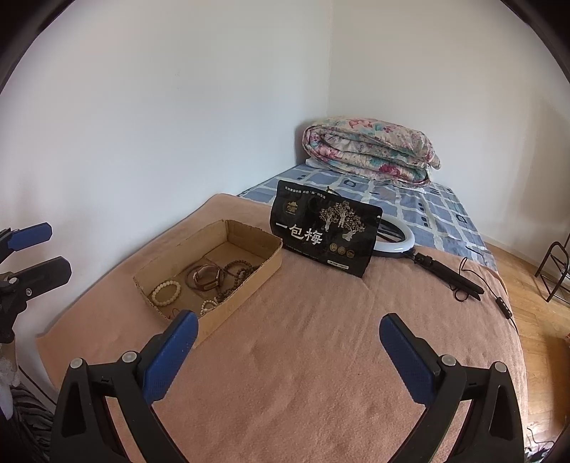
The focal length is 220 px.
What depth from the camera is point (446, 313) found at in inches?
13.74

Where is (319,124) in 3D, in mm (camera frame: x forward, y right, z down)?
(1002, 170, -642)

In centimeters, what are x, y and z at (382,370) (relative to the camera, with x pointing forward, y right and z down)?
(26.9, 14.4, 18.4)

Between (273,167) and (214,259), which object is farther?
(273,167)

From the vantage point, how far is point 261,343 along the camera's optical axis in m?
0.311

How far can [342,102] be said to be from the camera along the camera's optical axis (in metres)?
1.285

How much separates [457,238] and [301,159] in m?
0.982

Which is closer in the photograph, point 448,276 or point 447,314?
point 447,314

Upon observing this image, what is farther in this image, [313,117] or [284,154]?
[313,117]

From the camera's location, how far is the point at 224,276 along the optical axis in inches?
16.49

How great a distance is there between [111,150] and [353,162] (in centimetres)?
106.1

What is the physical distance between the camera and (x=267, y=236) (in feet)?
1.479

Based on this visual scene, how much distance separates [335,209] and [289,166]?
83.0 centimetres

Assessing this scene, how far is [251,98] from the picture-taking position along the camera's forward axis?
684 mm

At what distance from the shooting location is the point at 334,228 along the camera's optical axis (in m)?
0.440

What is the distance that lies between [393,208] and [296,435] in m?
0.811

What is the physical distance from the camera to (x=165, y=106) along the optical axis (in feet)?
1.351
